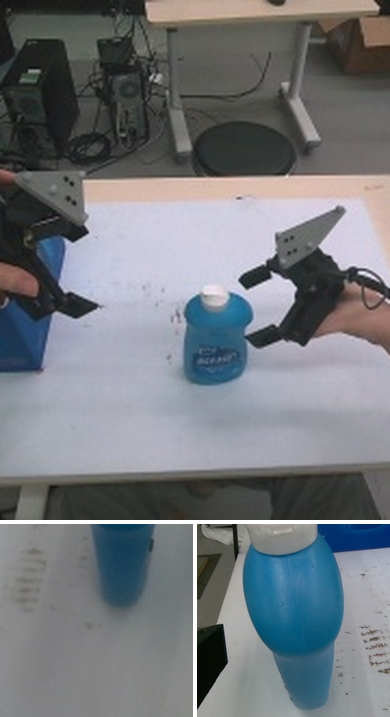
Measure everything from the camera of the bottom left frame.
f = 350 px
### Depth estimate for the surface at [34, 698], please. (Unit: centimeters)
34.8 centimeters

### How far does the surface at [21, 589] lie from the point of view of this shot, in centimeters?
37.8 centimeters

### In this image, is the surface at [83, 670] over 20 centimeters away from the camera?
yes

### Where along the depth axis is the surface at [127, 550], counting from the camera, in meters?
0.249 meters

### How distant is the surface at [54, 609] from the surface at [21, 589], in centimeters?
4.3 centimeters

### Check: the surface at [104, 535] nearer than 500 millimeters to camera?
yes

